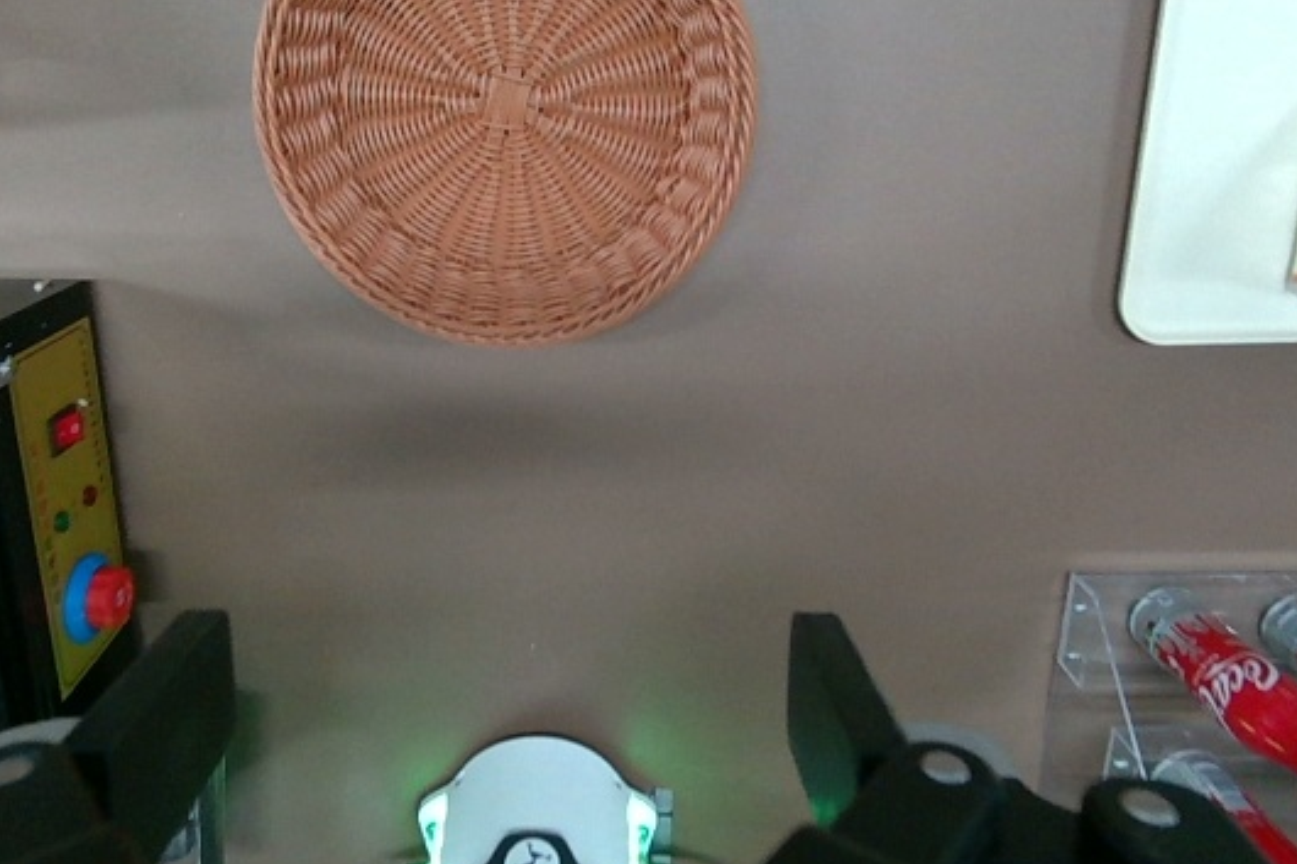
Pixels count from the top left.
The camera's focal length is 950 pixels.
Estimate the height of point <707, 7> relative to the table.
4.3 centimetres
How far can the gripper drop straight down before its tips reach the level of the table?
47.8 centimetres
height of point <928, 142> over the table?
0.0 centimetres
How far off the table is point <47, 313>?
6.0 centimetres
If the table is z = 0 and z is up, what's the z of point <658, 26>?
1.6 centimetres
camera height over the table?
62.1 centimetres
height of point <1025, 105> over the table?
0.0 centimetres
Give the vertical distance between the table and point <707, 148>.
3.7 centimetres
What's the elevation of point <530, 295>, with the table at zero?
3.0 centimetres
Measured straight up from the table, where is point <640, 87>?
1.5 centimetres
